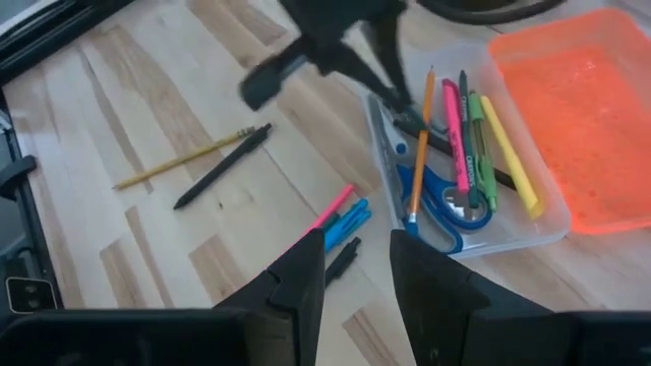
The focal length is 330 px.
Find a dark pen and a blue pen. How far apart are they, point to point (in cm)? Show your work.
Dark pen: pixel (251, 142), depth ~ 38.2 cm
Blue pen: pixel (358, 215), depth ~ 31.7 cm
Offset across the image ~ 14.0 cm
Depth offset = 38.2 - 31.7 = 6.5 cm
Straight-line distance = sqrt(offset across the image**2 + depth offset**2) = sqrt(14.0**2 + 6.5**2) = 15.4 cm
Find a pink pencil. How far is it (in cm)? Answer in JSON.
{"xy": [347, 192], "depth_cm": 33.4}
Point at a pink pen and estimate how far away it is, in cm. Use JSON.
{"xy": [451, 101], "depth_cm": 33.7}
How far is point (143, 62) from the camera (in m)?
0.494
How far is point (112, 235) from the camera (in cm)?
37.6
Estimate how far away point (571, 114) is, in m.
0.322
